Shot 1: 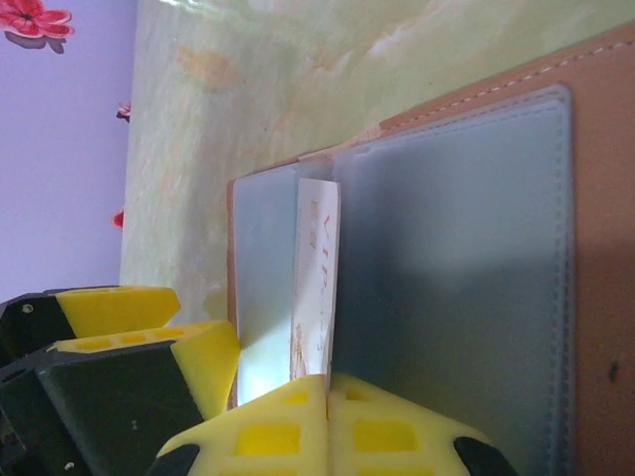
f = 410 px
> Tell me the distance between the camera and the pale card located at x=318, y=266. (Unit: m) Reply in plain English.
The depth is 0.108 meters.
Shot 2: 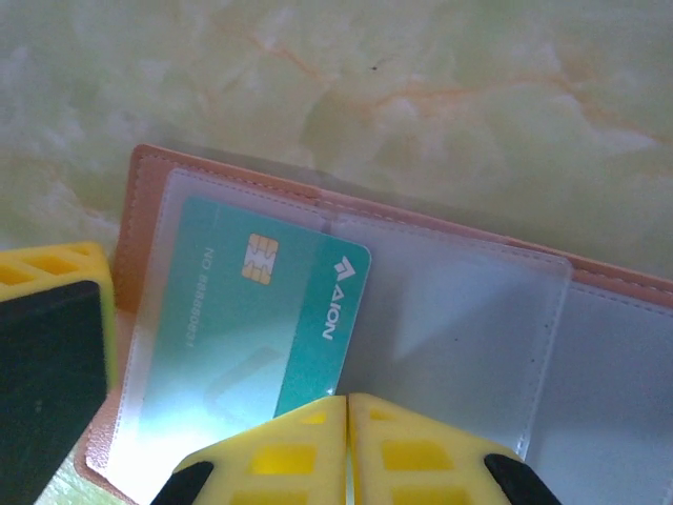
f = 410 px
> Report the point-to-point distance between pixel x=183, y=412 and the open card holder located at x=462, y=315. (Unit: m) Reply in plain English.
My estimate is 0.083 meters.
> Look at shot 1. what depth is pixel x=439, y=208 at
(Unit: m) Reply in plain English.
The depth is 0.093 meters.
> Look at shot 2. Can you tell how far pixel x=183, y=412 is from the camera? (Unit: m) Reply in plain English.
That's 0.117 meters.
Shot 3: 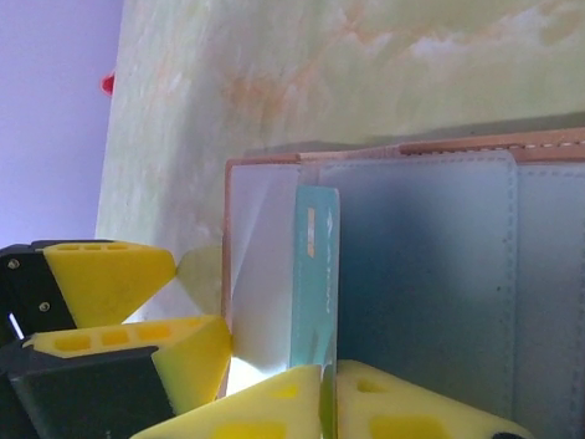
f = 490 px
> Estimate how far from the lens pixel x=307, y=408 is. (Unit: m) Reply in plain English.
The depth is 0.074 meters.
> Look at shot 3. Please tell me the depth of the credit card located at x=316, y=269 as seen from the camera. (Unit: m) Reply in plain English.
It's 0.114 meters away.
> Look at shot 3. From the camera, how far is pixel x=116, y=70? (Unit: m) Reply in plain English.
Maybe 0.552 meters.
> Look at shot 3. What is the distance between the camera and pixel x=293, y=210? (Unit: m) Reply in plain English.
Roughly 0.141 meters.
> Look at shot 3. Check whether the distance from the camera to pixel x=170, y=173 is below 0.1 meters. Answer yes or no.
No
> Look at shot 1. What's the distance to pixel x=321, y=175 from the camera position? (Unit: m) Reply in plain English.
That's 0.135 meters.
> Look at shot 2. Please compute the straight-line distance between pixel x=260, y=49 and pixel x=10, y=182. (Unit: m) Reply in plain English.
roughly 0.098 meters
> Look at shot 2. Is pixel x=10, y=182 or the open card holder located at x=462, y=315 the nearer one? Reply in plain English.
the open card holder located at x=462, y=315
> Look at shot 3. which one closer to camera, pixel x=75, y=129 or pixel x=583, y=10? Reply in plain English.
Looks like pixel x=583, y=10.
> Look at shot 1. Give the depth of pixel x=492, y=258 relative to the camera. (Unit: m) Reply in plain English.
Roughly 0.081 meters from the viewpoint.
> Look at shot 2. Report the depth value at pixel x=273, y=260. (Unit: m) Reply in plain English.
Depth: 0.106 meters.
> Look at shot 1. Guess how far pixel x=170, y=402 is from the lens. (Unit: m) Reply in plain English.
Looks like 0.131 meters.
